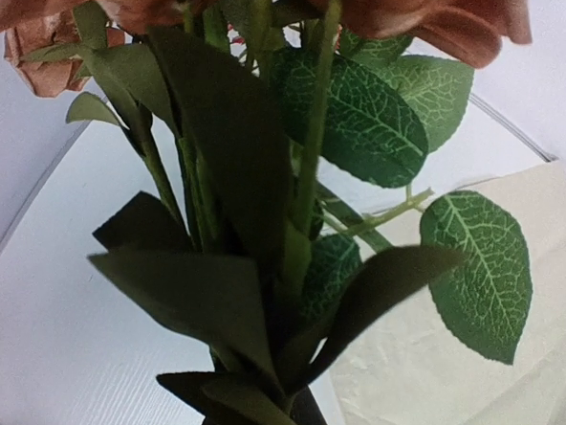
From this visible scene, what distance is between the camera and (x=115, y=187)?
308mm

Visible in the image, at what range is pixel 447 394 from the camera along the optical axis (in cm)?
29.7

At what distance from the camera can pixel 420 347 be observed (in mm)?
310

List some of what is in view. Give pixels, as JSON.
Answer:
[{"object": "flowers", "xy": [256, 179]}]

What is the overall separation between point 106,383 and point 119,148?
0.24 metres

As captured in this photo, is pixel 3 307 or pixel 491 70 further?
pixel 491 70

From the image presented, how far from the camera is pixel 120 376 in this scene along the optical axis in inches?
9.88

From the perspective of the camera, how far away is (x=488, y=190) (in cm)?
39.6

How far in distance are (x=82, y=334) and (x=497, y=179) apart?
0.55m

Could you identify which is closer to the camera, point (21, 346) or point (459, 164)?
point (21, 346)

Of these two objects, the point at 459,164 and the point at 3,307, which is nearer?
the point at 3,307

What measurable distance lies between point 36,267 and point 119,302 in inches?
4.03

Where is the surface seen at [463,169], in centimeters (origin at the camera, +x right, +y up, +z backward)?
(24.7, 5.8, -39.8)

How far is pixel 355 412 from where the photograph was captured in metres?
0.28

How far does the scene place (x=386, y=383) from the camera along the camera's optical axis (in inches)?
11.50

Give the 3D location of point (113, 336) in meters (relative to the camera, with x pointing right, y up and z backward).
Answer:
(-0.158, -0.117, -0.262)

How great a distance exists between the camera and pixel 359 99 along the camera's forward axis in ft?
0.29

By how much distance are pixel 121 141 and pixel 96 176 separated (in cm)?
5.0
